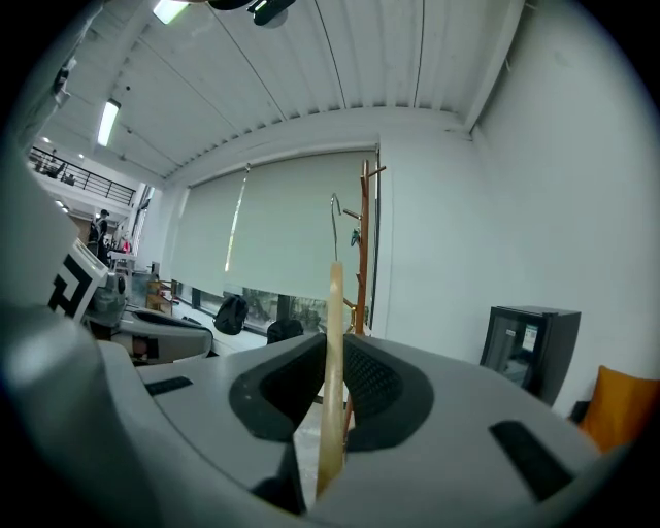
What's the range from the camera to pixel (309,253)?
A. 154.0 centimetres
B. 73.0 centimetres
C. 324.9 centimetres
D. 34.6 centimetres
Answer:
A
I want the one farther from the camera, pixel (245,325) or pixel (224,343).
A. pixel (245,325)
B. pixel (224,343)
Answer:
A
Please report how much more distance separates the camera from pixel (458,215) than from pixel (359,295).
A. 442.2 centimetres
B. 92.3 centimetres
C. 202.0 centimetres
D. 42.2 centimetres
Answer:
D
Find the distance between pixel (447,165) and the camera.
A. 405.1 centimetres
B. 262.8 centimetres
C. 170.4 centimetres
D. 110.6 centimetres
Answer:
D
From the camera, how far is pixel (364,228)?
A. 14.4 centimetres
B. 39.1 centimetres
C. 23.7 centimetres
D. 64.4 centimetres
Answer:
D
